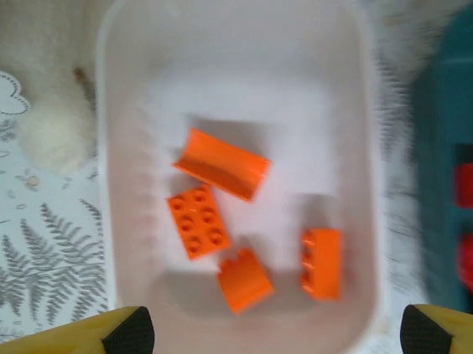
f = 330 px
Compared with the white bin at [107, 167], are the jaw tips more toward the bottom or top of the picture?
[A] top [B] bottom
B
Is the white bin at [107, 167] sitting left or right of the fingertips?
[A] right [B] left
B
